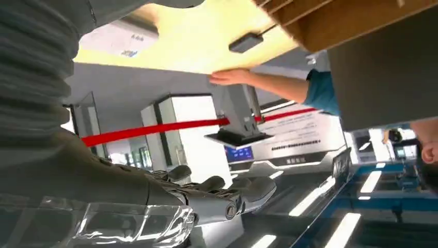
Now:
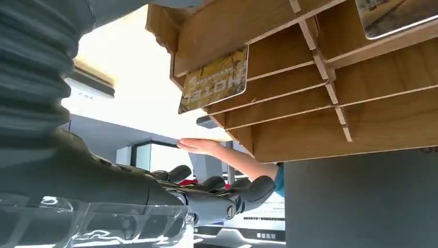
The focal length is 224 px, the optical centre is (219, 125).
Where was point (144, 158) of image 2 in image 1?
[169, 113]
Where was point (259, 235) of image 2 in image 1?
[288, 161]
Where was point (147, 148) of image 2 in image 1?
[169, 103]
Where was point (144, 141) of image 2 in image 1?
[165, 96]
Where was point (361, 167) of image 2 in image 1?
[408, 36]
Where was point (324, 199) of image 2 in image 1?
[373, 74]
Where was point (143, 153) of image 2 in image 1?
[166, 108]
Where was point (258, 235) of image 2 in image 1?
[288, 161]
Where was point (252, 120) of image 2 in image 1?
[307, 8]
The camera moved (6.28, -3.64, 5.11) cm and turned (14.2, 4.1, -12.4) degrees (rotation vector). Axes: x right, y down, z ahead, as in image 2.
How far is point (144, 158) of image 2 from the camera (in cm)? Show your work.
In image 1: (169, 113)
Lens distortion: small
Without the rotation = (169, 113) rotated by (-14.2, -4.1, 12.4) degrees = (149, 156)
Disparity in x = 149 - 144 = 5 px, too small to triangulate
Depth: about 342.5 cm
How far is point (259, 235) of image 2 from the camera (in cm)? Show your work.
In image 1: (288, 161)
Lens distortion: small
Without the rotation = (288, 161) rotated by (-14.2, -4.1, 12.4) degrees = (260, 234)
Disparity in x = 260 - 259 = 1 px, too small to triangulate
Depth: about 615.0 cm
